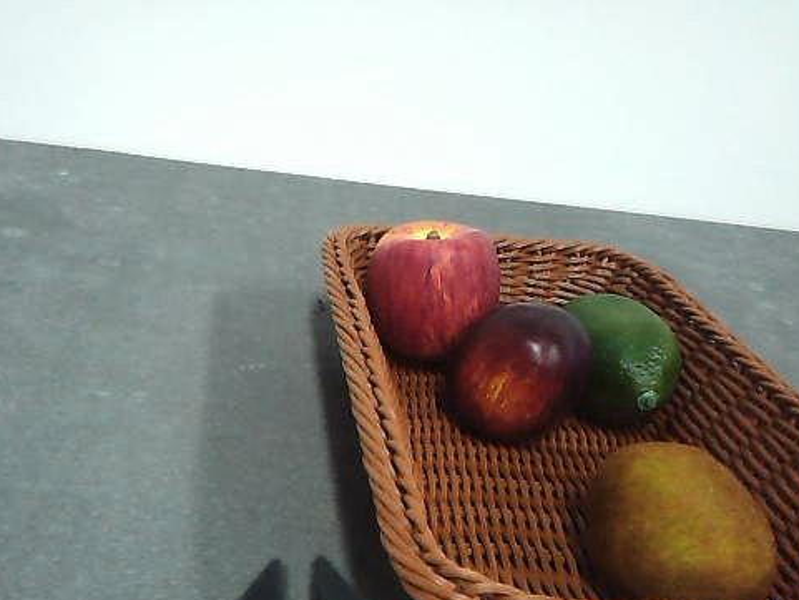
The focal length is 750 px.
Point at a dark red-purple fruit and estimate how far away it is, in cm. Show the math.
Pixel: (520, 368)
Edge pixels: (478, 431), (560, 308)
Size in pixels = sqrt((560 - 478)^2 + (431 - 308)^2) = 148 px
Physical size: about 6.6 cm
Depth = focal length * physical size / size in pixels = 750 * 6.6 / 148 = 33.4 cm
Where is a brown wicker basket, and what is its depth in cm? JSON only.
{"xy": [421, 549], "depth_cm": 21.2}
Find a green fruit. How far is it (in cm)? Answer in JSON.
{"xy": [623, 351], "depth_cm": 35.0}
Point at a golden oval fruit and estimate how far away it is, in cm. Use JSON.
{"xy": [676, 526], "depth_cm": 25.1}
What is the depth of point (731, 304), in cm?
56.8
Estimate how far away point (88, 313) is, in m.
0.43
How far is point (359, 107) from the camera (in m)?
0.67
